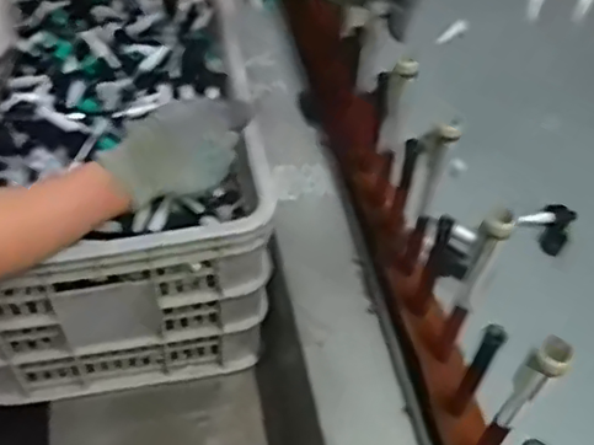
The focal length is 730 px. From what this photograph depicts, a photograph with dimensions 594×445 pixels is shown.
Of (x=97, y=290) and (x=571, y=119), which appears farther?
(x=571, y=119)

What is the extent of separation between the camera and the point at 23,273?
0.668m

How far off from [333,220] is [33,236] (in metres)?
0.372

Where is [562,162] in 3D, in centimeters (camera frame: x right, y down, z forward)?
(37.2, -8.4, 101.7)

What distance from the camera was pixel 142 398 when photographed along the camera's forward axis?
0.900 metres

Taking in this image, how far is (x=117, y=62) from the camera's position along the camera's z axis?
2.813 feet

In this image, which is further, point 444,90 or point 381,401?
point 444,90

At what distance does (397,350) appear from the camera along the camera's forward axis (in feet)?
2.444

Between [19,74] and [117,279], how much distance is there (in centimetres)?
28.6

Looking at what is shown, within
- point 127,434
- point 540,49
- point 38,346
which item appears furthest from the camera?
point 540,49

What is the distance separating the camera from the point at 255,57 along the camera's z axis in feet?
3.482

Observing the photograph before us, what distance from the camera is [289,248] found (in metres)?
0.894

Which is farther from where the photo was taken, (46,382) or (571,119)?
(571,119)

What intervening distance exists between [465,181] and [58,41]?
557mm

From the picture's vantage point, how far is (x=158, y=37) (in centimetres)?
91.4

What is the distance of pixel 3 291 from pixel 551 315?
2.174 feet

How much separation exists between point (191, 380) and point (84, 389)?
0.419 ft

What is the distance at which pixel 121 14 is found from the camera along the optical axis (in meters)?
0.946

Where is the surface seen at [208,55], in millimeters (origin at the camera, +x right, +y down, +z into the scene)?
(-111, -209, 916)

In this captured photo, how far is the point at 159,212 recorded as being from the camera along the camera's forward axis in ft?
2.462

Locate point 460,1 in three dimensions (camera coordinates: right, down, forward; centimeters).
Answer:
(25.7, -34.7, 114.0)

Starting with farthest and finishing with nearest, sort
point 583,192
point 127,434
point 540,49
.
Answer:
point 540,49 > point 583,192 > point 127,434
